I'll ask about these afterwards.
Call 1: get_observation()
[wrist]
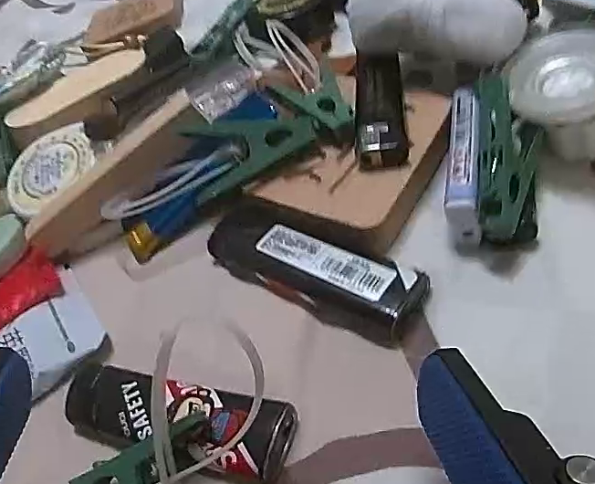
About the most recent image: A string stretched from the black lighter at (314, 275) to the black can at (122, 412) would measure 75 millimeters.
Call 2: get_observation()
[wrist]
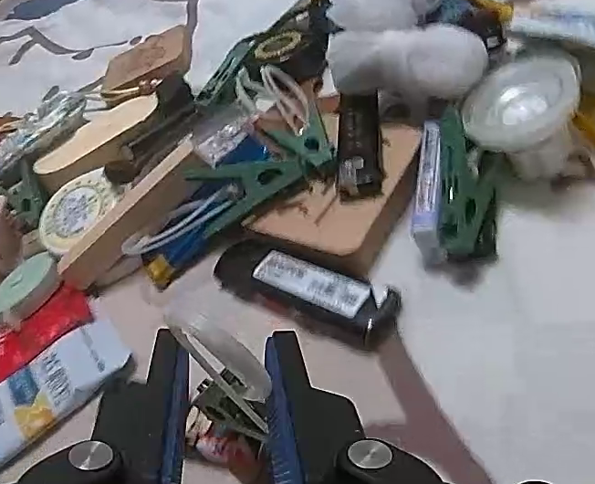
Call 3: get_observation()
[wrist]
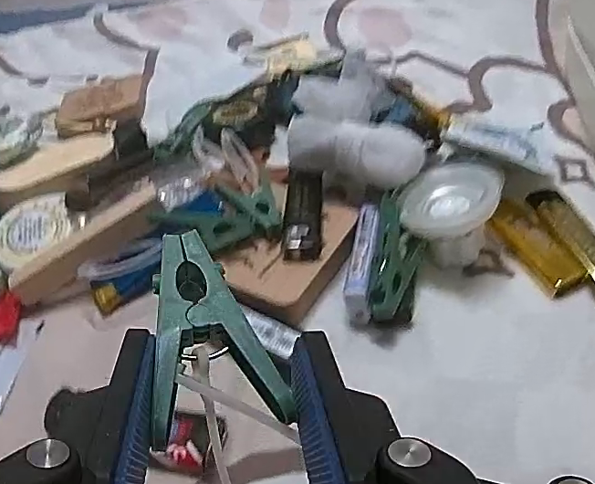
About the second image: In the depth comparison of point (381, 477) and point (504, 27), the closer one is point (381, 477).
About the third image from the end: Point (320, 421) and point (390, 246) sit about 65 millimeters from each other.
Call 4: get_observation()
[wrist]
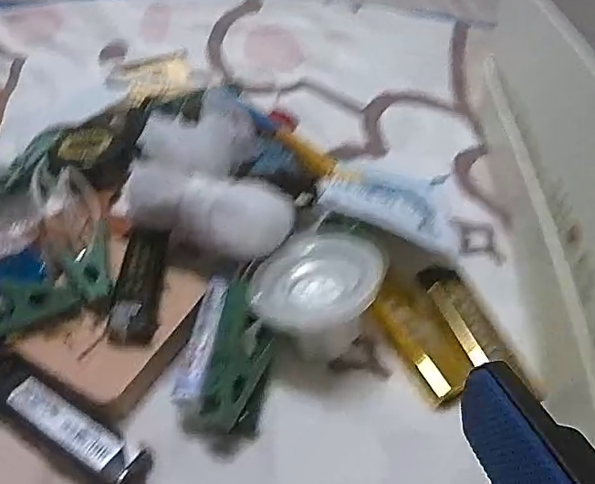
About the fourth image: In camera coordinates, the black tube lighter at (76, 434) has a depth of 182 millimeters.
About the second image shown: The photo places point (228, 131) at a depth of 268 millimeters.
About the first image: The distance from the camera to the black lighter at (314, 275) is 180 millimeters.
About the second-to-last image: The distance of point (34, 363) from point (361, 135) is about 196 millimeters.
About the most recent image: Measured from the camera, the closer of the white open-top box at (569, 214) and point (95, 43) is the white open-top box at (569, 214).
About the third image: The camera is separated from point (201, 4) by 497 millimeters.
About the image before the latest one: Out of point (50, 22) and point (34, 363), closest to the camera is point (34, 363).
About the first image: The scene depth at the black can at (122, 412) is 165 millimeters.
